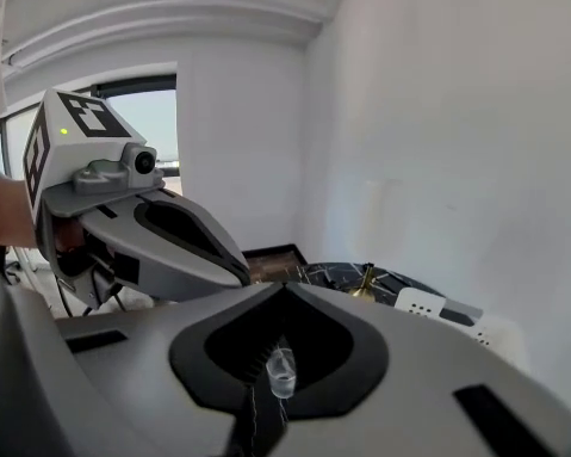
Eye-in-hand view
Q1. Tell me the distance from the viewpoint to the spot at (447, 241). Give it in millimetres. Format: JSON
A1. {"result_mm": 482}

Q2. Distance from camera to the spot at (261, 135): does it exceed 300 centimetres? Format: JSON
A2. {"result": false}

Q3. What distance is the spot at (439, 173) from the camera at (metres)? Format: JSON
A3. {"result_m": 0.468}

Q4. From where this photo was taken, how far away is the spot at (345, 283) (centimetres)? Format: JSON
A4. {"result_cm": 62.0}

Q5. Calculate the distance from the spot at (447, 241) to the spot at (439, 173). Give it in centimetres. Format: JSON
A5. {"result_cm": 22.8}

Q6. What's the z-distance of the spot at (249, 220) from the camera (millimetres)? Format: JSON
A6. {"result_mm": 1754}

